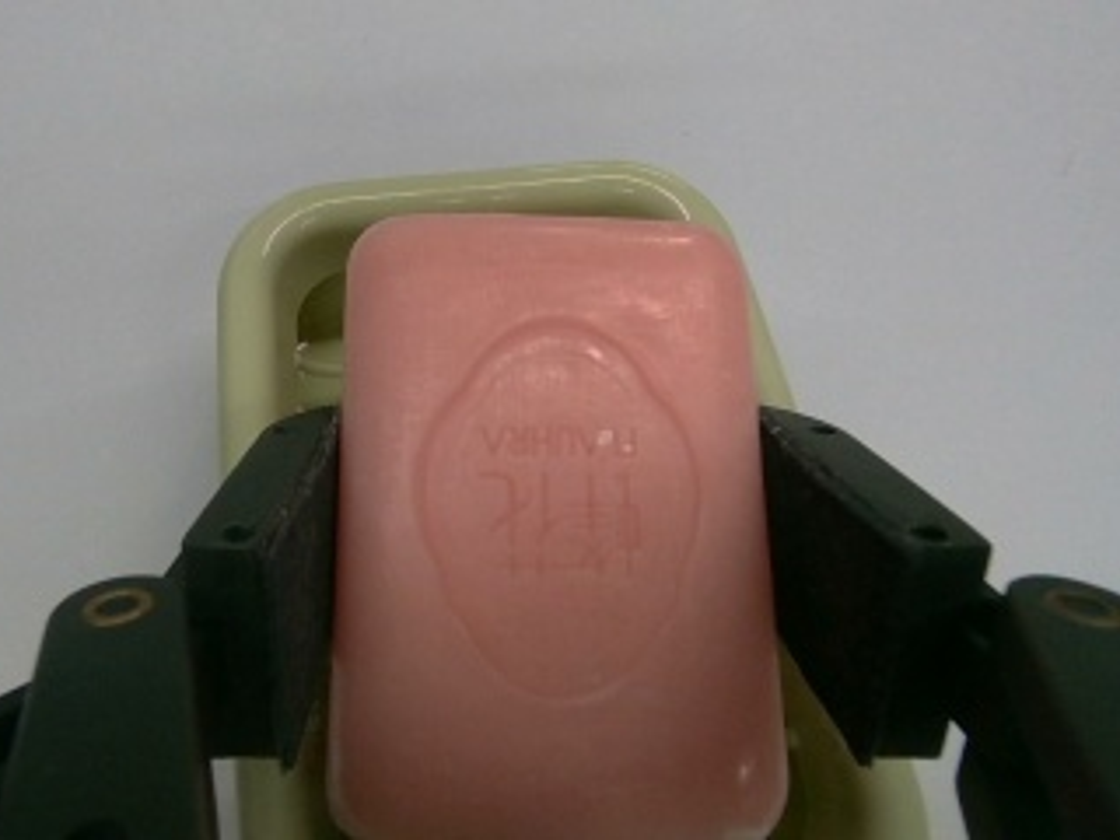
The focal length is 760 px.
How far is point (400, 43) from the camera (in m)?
0.181
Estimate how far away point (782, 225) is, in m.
0.167
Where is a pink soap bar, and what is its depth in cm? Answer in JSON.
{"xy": [554, 673], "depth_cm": 7.8}
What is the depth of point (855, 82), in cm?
18.4
